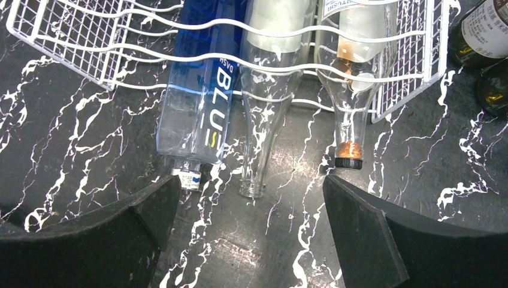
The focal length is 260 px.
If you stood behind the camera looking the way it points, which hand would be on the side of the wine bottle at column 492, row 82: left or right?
right
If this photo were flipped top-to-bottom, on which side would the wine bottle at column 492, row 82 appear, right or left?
right
